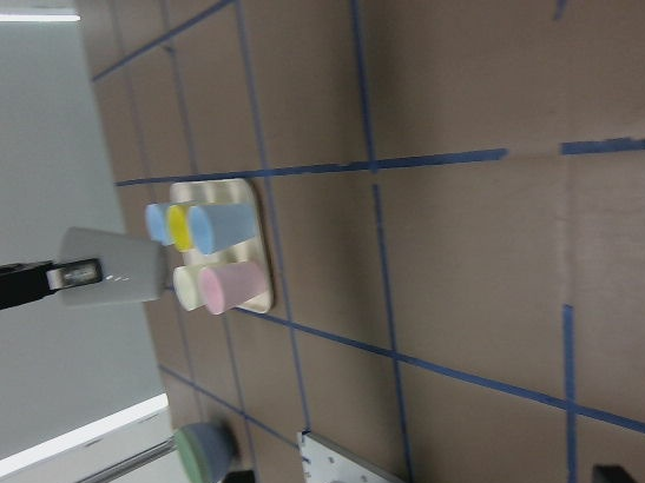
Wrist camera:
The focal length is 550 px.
**What would a ruler say the cup at (229, 285) is, lengthwise in m? Round it. Answer in JSON.**
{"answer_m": 0.10}

**Find the distance between the cup at (229, 285) and the camera. Give it in m. Round it. Answer in JSON.**
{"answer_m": 0.84}

**need width of the cup at (229, 285)
Give it in m. Round it. Answer in JSON.**
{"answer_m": 0.06}

